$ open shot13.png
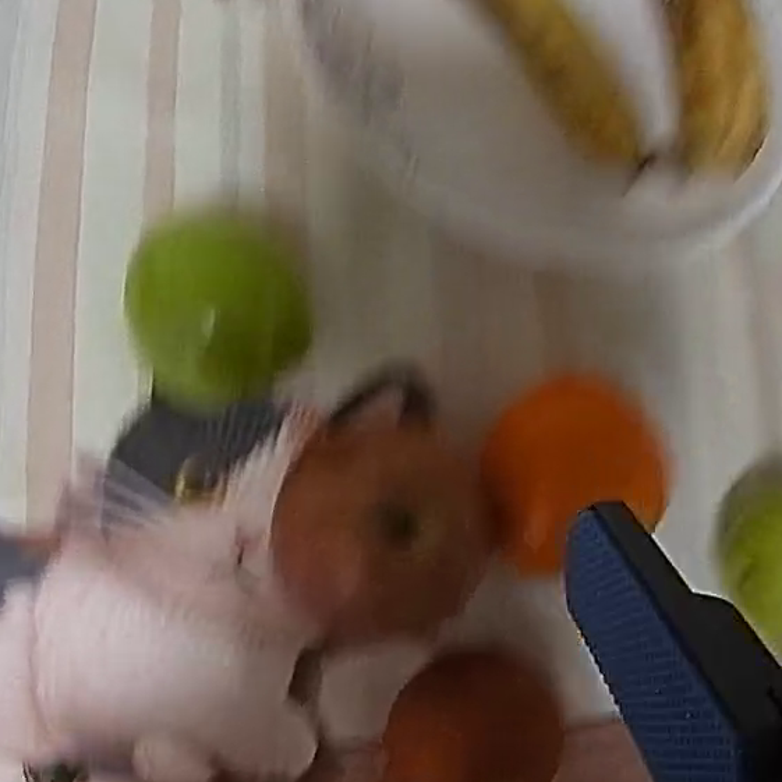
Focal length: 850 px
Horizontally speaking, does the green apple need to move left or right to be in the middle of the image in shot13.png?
right
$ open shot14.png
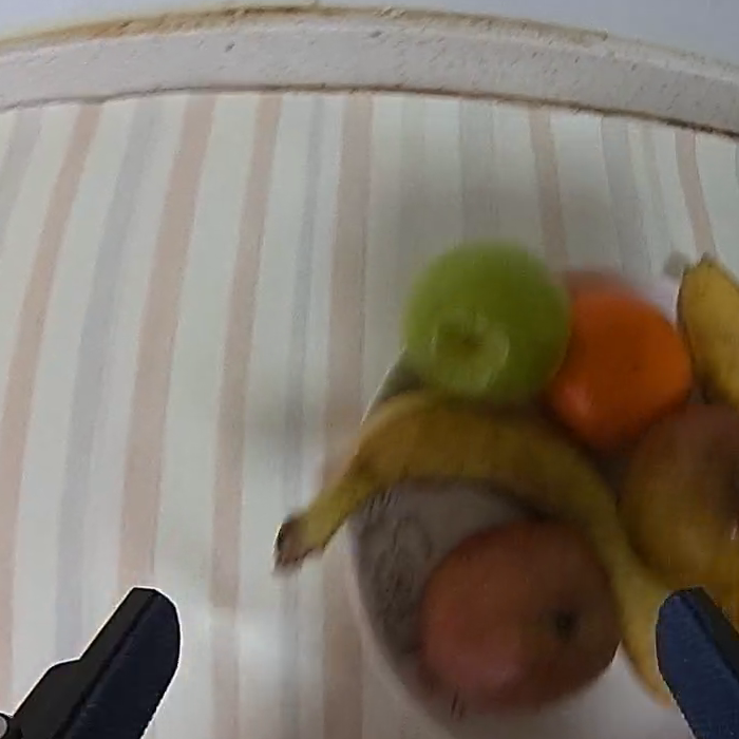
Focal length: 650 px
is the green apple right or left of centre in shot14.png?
right
